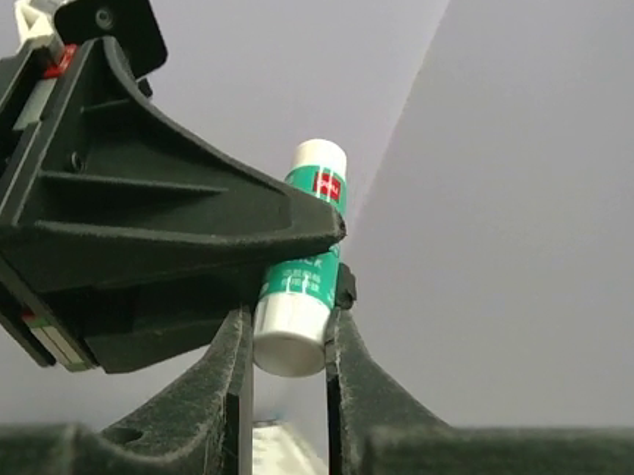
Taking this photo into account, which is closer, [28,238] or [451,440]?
[451,440]

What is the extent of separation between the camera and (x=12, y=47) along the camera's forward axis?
1.660 feet

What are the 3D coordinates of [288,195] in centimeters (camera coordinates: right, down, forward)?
(-0.8, -1.1, 15.4)

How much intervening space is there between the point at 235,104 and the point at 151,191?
52.4 centimetres

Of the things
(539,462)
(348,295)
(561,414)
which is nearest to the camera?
(539,462)

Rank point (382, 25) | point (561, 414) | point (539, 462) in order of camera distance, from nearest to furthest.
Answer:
point (539, 462) < point (561, 414) < point (382, 25)

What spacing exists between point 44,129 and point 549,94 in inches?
23.97

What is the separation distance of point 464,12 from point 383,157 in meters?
0.218

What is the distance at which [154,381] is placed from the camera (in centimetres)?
77.3

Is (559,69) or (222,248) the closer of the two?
(222,248)

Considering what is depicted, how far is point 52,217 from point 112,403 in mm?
667

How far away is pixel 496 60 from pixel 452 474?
74.3 centimetres

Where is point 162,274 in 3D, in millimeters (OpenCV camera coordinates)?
(-40, 10, 148)

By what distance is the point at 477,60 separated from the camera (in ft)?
2.382

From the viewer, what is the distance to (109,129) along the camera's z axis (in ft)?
0.591

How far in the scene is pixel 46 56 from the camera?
0.648 ft

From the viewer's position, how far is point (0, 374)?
640 millimetres

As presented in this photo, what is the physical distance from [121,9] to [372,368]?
19.6cm

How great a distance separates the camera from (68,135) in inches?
6.62

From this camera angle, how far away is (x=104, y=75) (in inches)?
7.63

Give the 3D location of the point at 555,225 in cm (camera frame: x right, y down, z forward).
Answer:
(26.4, -1.4, 63.3)

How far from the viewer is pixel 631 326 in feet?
1.851

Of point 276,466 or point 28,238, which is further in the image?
point 276,466
